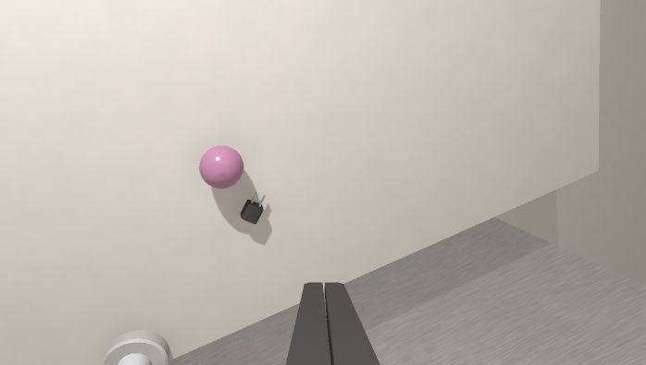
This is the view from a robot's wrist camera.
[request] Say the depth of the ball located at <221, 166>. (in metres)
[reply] 0.353m
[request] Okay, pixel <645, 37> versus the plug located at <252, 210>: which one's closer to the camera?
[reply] the plug located at <252, 210>
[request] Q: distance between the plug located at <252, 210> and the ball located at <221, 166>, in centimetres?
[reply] 8.6cm
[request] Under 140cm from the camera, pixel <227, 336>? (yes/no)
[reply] yes
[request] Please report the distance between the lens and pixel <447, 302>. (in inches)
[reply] 29.4in
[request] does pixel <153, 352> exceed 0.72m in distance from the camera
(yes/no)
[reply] no
